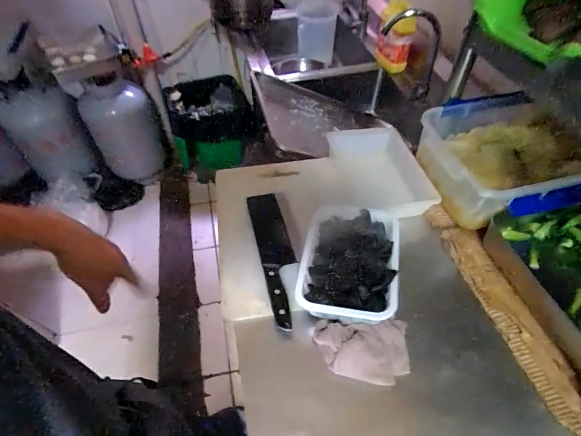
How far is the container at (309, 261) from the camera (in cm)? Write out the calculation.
Opposite edges: (349, 205), (349, 321)
Physical span ≈ 20.0 cm
Apparent span = 321 − 205 = 116 px
Focal length ≈ 350 px
Distance from the camera = focal length × physical span / apparent span = 350 × 20.0 / 116 = 60.3 cm
